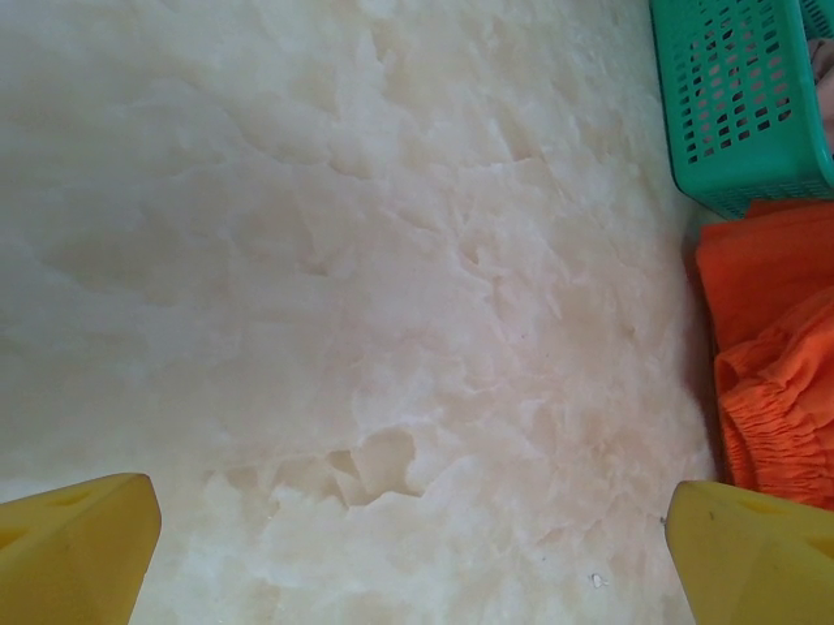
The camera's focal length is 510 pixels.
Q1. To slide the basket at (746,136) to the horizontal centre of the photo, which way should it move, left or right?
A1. left

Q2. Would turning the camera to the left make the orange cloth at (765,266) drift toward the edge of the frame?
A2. yes

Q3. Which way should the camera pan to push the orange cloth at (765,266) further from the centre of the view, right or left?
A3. left

